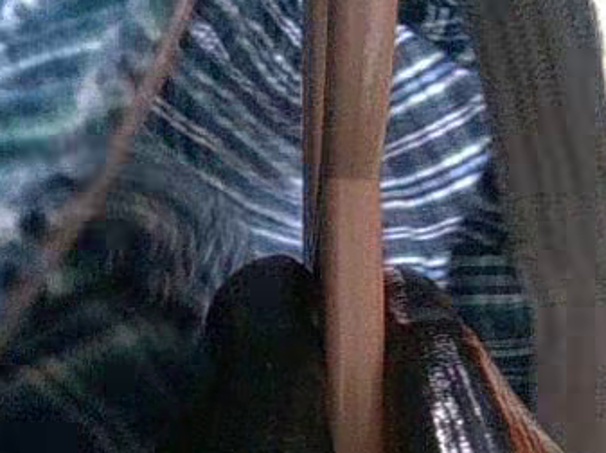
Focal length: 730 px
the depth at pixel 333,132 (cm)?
7.2 cm
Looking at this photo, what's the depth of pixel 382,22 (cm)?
7.2 cm
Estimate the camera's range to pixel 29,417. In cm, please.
6.9 cm
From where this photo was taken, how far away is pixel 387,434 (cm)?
6.6 cm
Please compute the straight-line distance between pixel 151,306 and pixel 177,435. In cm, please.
2.0 cm
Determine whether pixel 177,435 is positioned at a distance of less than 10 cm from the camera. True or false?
True
